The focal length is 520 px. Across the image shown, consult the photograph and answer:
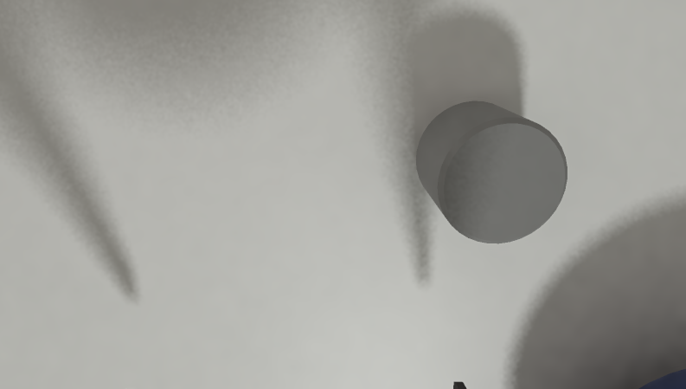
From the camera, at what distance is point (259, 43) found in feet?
0.480

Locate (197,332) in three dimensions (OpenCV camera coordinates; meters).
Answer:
(-0.049, 0.047, 0.175)

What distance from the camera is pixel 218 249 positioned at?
165 mm

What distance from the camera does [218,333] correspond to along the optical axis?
0.575ft

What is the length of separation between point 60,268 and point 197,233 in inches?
1.78

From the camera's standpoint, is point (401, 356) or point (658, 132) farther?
point (401, 356)

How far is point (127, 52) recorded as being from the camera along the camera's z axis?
14.4cm

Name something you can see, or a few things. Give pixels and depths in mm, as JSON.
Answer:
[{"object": "cylinder", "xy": [491, 171], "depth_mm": 132}]

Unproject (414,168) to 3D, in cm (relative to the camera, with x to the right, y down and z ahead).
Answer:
(2.2, -0.8, 16.1)

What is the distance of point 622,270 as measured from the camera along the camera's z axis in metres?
0.179

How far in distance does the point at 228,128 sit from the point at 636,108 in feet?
0.411

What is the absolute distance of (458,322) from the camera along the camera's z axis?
0.181 m

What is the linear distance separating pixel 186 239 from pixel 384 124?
0.237ft

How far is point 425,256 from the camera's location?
17.1 centimetres

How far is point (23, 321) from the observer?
0.169 meters

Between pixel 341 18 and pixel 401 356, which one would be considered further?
pixel 401 356

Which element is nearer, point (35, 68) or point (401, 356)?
point (35, 68)
